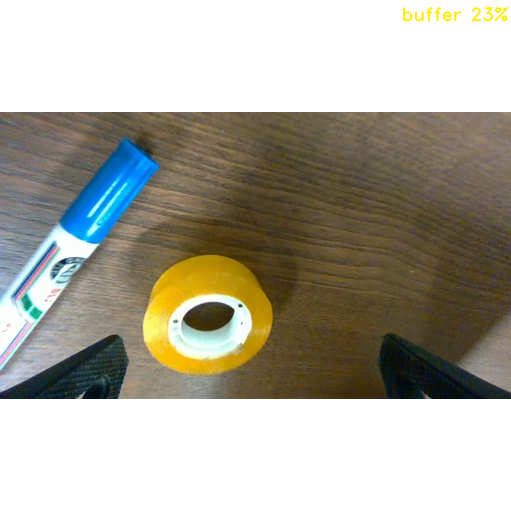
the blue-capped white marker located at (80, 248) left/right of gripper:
Left.
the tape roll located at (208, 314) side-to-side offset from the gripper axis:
2 centimetres to the left.
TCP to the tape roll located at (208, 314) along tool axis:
4 centimetres.
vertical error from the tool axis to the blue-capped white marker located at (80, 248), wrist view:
3 centimetres up.
